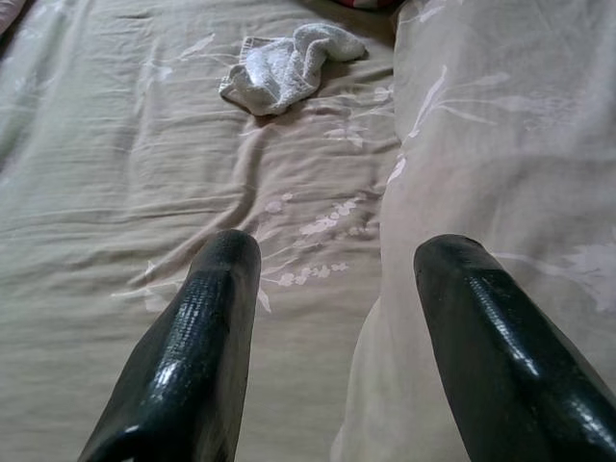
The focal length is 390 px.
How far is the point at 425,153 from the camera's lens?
13.25 inches

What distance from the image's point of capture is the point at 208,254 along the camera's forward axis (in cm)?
8.3

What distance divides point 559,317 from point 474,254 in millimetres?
167

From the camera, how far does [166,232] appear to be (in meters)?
0.417

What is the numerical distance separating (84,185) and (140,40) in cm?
30.6

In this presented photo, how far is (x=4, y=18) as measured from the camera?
641 millimetres

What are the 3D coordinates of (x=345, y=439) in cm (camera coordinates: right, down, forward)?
(2.3, 13.7, 25.2)

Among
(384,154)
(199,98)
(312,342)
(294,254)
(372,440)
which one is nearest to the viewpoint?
(372,440)

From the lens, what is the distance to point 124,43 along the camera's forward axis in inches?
24.71

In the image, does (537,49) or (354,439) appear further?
(537,49)

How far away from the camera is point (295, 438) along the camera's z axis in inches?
11.49

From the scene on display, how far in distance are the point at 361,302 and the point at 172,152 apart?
0.305 m

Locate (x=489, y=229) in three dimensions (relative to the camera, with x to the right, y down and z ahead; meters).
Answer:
(0.117, -0.001, 0.252)

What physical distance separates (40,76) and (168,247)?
0.414 m

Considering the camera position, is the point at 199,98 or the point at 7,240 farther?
the point at 199,98

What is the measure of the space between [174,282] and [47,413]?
14.5 centimetres

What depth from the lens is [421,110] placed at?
391 millimetres

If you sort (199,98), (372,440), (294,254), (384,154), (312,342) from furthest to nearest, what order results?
(199,98)
(384,154)
(294,254)
(312,342)
(372,440)

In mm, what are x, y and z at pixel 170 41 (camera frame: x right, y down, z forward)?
(-226, -307, 622)

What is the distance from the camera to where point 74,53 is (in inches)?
24.47

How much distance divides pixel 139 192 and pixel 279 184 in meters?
0.166

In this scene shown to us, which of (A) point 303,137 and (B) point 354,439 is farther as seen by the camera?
(A) point 303,137

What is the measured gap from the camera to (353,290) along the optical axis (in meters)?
0.363
